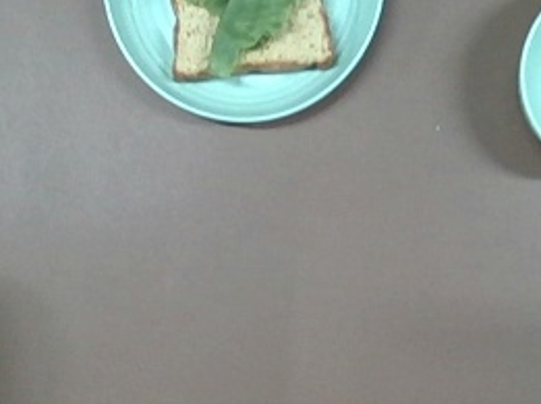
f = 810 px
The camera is 60.9 centimetres above the table.
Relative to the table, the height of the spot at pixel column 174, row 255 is 0.0 centimetres.
